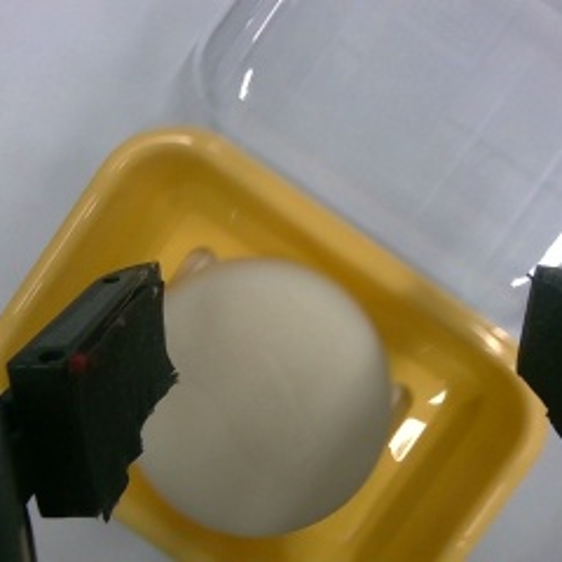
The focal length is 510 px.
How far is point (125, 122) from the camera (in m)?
0.163
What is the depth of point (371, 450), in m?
0.118
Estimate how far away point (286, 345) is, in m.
0.117
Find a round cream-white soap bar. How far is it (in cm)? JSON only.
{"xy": [265, 432], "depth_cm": 11.6}
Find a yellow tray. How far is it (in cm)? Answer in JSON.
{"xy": [181, 195], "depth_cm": 14.6}
